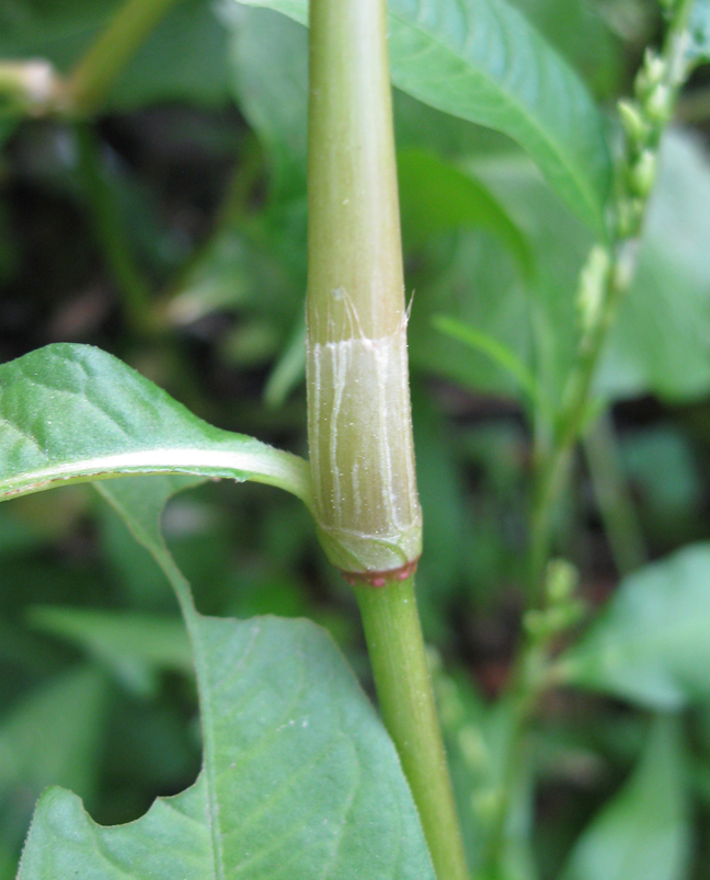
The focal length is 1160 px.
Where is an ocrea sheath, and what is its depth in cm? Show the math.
Location: (363, 450)
Edges: (341, 288), (371, 575)
Span in pixels = √((371 − 341)² + (575 − 288)²) = 289 px
Actual span ≈ 1.3 cm
Distance = focal length × actual span ÷ span in pixels = 1160 × 1.3 ÷ 289 = 5.2 cm
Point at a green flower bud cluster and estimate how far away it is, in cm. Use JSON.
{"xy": [593, 287], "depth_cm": 7.1}
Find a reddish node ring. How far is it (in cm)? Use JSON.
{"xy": [380, 575], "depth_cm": 5.5}
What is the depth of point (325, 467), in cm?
5.4
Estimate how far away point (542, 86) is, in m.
0.068
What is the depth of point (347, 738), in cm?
5.7
